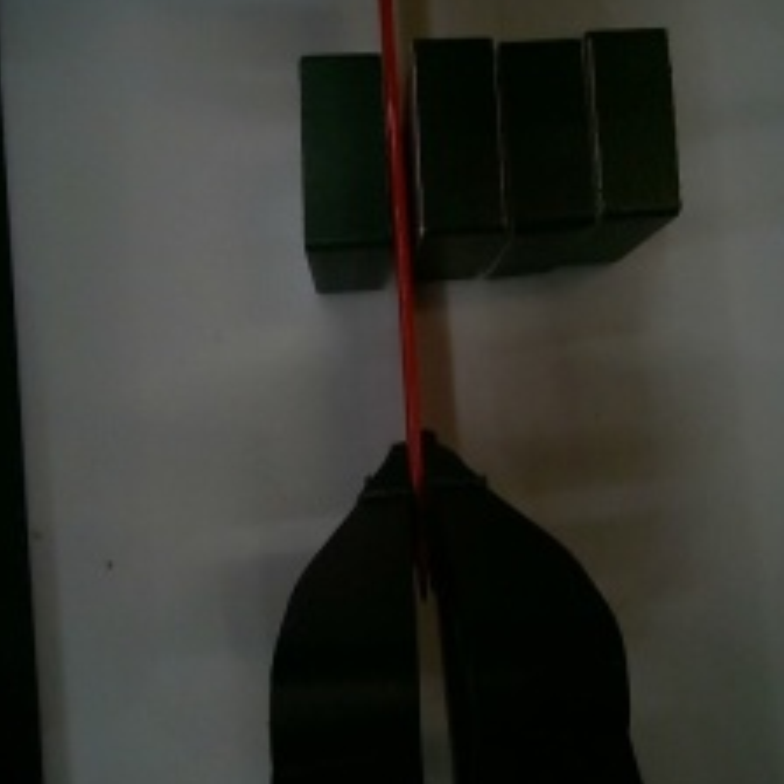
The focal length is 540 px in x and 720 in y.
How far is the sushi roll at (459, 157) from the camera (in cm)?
11.6
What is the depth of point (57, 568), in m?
0.142
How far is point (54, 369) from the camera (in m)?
0.143
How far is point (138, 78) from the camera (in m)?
0.142
